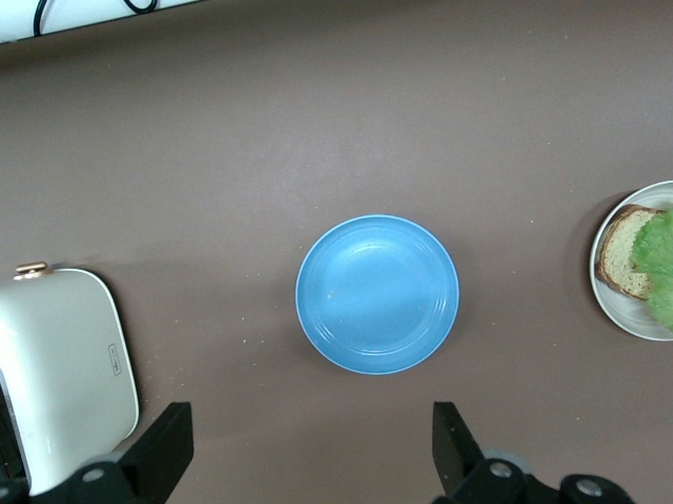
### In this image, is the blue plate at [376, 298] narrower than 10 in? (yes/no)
yes

